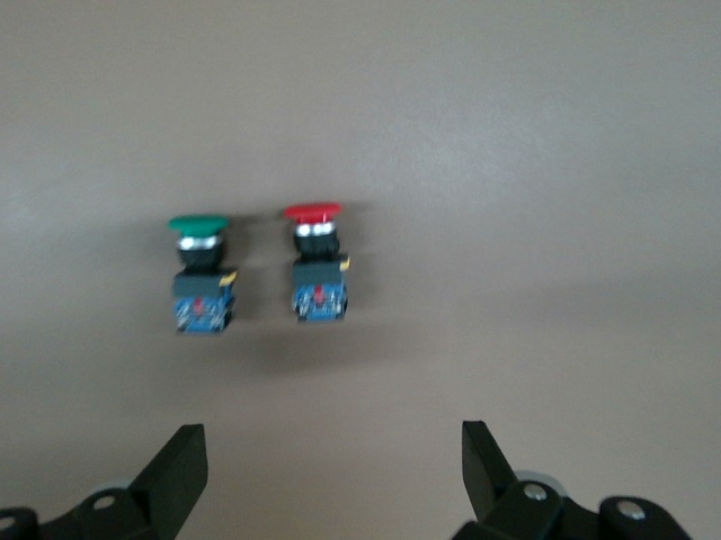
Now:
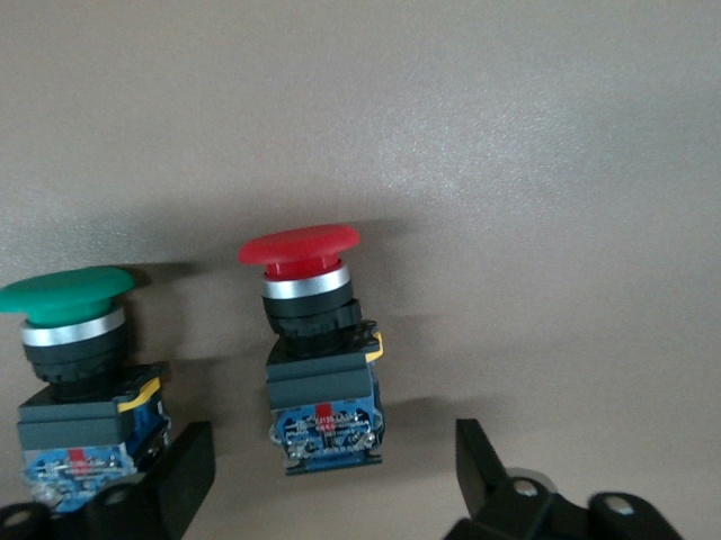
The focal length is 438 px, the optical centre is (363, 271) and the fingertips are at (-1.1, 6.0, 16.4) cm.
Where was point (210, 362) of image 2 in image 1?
[260, 269]
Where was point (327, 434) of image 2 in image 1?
[318, 301]
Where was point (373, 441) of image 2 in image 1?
[340, 307]
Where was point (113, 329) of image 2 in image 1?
[217, 244]
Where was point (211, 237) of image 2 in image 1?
[266, 205]
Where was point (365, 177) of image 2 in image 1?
[348, 180]
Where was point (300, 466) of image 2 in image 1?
[304, 316]
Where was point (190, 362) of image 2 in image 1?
[250, 269]
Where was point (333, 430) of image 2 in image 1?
[321, 299]
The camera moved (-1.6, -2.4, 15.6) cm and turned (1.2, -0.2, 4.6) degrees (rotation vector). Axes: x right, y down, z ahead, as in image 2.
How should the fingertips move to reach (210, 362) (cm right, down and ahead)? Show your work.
Same point in image 1: (260, 269)
Lens distortion: small
With the camera's turn undone = (260, 269) rotated by (-1.2, 0.2, -4.6) degrees = (262, 286)
Shift in y = 286 − 362 = -76 px
Pixels from centre = 286 − 271 = 15 px
Depth = (focal length × move down − pixels from centre × move ahead) / shift = (438 × (-2.4) − 15 × 15.6) / (-76) = (-1051.2 − 234) / (-76) = -1285.2 / (-76) = 16.9 cm
Right of the camera = (x − centre x) × depth / focal length = (210 − 363) × 16.9 / 438 = -5.9 cm
Down from the camera = (y − centre y) × depth / focal length = (362 − 271) × 16.9 / 438 = 3.5 cm
From the fingertips = (right, down, depth) − fingertips = (-5.9, 3.5, 16.9) − (-1.1, 6.0, 16.4) = (-4.8, -2.5, 0.5) cm
Between the fingers? no
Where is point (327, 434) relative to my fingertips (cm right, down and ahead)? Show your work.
Same point in image 1: (318, 301)
Lens distortion: small
With the camera's turn undone = (318, 301) rotated by (-1.2, 0.2, -4.6) degrees = (322, 314)
Shift in y = 314 − 434 = -120 px
Pixels from centre = 314 − 271 = 43 px
Depth = (focal length × move down − pixels from centre × move ahead) / shift = (438 × (-2.4) − 43 × 15.6) / (-120) = (-1051.2 − 670.8) / (-120) = -1722 / (-120) = 14.3 cm
Right of the camera = (x − centre x) × depth / focal length = (327 − 363) × 14.3 / 438 = -1.2 cm
Down from the camera = (y − centre y) × depth / focal length = (434 − 271) × 14.3 / 438 = 5.3 cm
From the fingertips = (right, down, depth) − fingertips = (-1.2, 5.3, 14.3) − (-1.1, 6.0, 16.4) = (-0.1, -0.7, -2.1) cm
Between the fingers? yes
